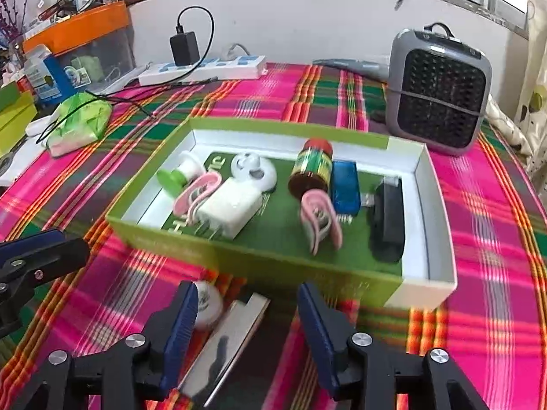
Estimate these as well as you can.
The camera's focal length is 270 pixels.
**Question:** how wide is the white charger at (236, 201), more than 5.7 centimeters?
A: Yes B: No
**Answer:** B

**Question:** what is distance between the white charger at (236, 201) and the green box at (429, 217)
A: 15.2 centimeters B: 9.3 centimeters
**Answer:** A

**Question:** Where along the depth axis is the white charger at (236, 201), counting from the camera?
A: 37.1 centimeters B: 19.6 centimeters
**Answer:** B

